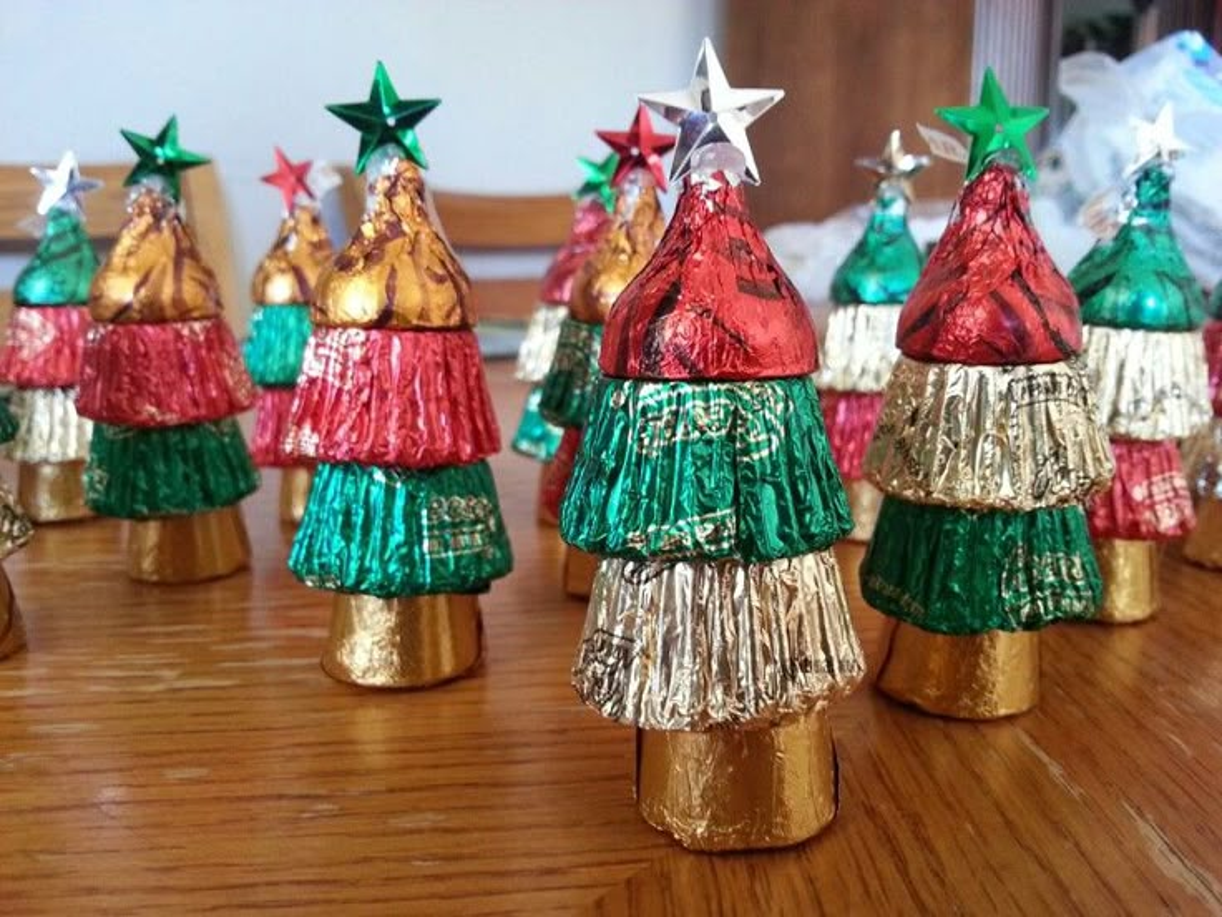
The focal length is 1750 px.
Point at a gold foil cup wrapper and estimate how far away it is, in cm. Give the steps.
Pixel: (716, 642)
Edge pixels: (580, 652), (855, 635)
Apparent span = sqrt((855 - 580)**2 + (652 - 635)**2) = 276 px
True span ~ 3.0 cm
Distance from the camera = focal length * true span / apparent span = 1750 * 3.0 / 276 = 19.0 cm
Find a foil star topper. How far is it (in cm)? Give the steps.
Pixel: (711, 113)
Edge pixels: (646, 93), (754, 156)
Apparent span = sqrt((754 - 646)**2 + (156 - 93)**2) = 125 px
True span ~ 1.3 cm
Distance from the camera = focal length * true span / apparent span = 1750 * 1.3 / 125 = 18.2 cm
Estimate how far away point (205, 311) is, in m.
0.274
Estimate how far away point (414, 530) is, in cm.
23.3
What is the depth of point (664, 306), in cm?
18.9
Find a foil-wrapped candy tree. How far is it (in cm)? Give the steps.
Pixel: (714, 512)
Edge pixels: (701, 53), (728, 844)
Apparent span = sqrt((728 - 701)**2 + (844 - 53)**2) = 791 px
True span ~ 8.6 cm
Distance from the camera = focal length * true span / apparent span = 1750 * 8.6 / 791 = 19.0 cm
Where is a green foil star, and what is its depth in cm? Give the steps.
Pixel: (386, 118)
Edge pixels: (329, 105), (427, 160)
Apparent span = sqrt((427 - 329)**2 + (160 - 105)**2) = 112 px
True span ~ 1.5 cm
Distance from the camera = focal length * true span / apparent span = 1750 * 1.5 / 112 = 23.4 cm
